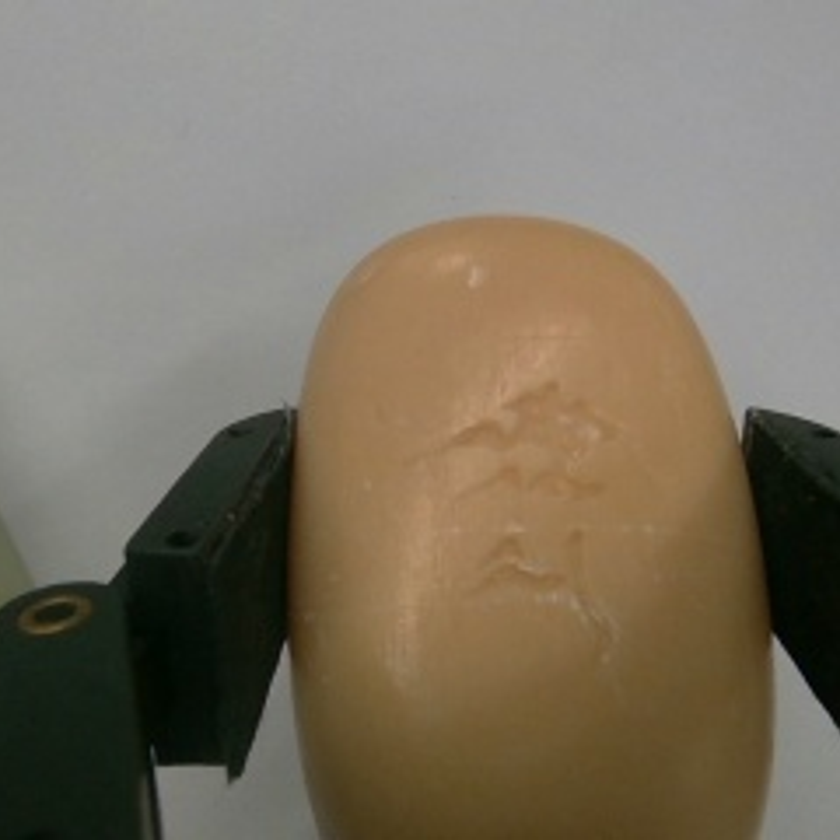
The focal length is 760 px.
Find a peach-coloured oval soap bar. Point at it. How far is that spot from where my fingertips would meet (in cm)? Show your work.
Where the fingertips would meet: pixel (506, 471), depth ≈ 11.4 cm
Peach-coloured oval soap bar: pixel (530, 635), depth ≈ 7.2 cm
Ahead = object depth - fingertip depth = 7.2 - 11.4 = -4.2 cm
Right of the fingertips ≈ -0.1 cm
Down from the fingertips ≈ 1.3 cm
Distance = √(ahead² + right² + down²) = √((-4.2)² + (-0.1)² + 1.3²) = 4.4 cm
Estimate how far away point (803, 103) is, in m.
0.228
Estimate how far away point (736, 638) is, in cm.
7.8
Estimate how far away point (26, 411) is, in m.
0.177
